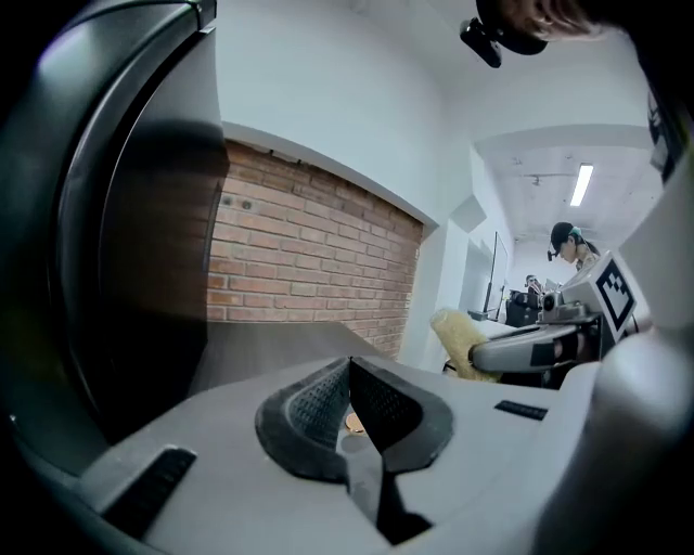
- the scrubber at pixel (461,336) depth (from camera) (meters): 0.13
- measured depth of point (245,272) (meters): 0.56
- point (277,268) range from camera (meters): 0.62
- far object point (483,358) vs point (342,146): point (342,146)
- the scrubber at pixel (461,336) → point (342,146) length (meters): 0.72
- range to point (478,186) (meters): 0.88
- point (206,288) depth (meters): 0.33
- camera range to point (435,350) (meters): 1.06
